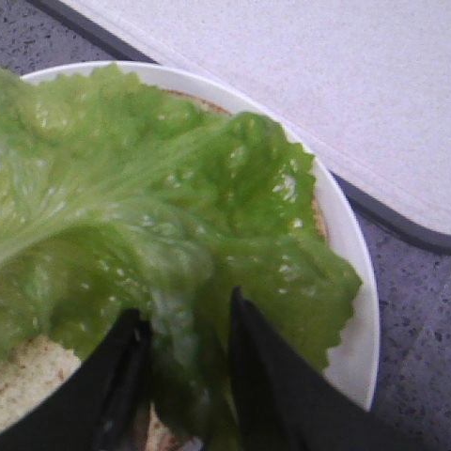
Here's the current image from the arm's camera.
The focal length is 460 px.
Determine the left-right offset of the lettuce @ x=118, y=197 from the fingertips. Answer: Left: 1.9 cm
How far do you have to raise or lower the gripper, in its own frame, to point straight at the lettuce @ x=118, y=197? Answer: Up: 3.4 cm
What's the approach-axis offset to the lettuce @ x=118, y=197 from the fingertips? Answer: Roughly 1.2 cm
